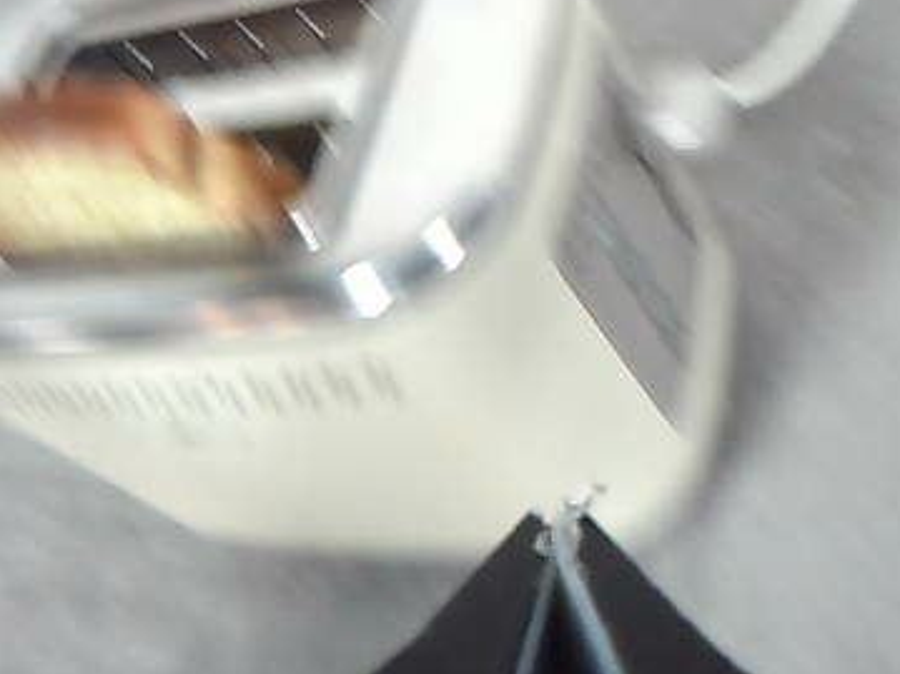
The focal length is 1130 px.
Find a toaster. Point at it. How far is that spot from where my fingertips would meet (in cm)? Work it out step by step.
Where the fingertips would meet: at (575, 535), depth ≈ 13.4 cm
Toaster: at (482, 331), depth ≈ 29.6 cm
Ahead = object depth - fingertip depth = 29.6 - 13.4 = 16.2 cm
Right of the fingertips ≈ -2.5 cm
Down from the fingertips ≈ -2.2 cm
Straight-line distance = sqrt(ahead^2 + right^2 + down^2) = sqrt(16.2^2 + (-2.5)^2 + (-2.2)^2) = 16.5 cm
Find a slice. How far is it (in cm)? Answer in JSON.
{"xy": [86, 164], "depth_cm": 28.4}
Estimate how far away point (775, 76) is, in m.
0.50
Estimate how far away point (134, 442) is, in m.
0.37
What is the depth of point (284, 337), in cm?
29.4
